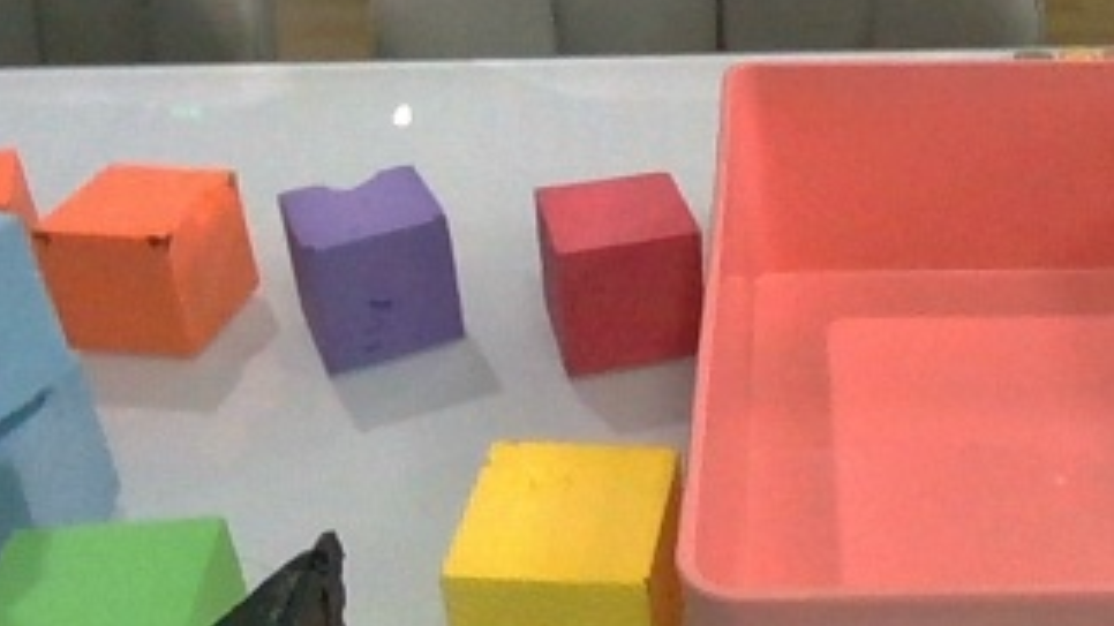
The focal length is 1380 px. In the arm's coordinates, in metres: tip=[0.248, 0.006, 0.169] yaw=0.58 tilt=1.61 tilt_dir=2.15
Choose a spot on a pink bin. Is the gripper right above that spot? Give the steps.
Pink bin: at (1091, 624)
Spot straight below the gripper: below the picture
Offset right in the picture: about 0.069 m
Offset up in the picture: about 0.170 m
Picture right, in the arm's axes = (cos(yaw), sin(yaw)) = (cos(0.58), sin(0.58)) = (0.836, 0.548)
Picture up, in the arm's axes = (-sin(yaw), cos(yaw)) = (-0.548, 0.836)
Move = offset right * picture right + offset up * picture up = 0.069 * (0.836, 0.548) + 0.170 * (-0.548, 0.836) = (-0.035, 0.180) m
Target = tip + move = (0.248, 0.006) + (-0.035, 0.180) = (0.213, 0.186) m
Distance to move = sqrt((-0.035)^2 + 0.180^2) = 0.183 m
Lined up (within 0.02 m)? 0.183 >= 0.02, so no
